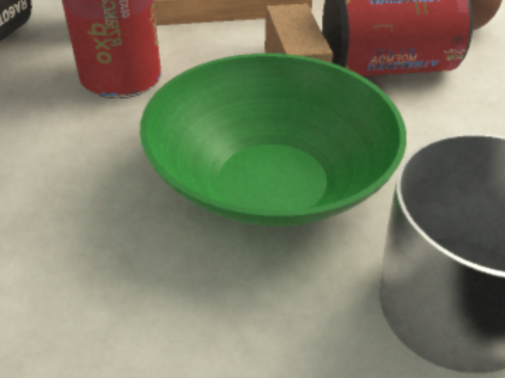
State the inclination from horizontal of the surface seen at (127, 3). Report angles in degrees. 90
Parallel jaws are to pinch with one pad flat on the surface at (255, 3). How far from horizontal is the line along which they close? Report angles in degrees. 0
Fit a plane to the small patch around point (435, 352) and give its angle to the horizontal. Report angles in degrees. 84
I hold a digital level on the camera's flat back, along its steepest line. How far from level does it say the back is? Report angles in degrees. 47
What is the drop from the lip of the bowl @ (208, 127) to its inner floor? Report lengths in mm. 48
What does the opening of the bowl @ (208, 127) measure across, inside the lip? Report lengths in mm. 162
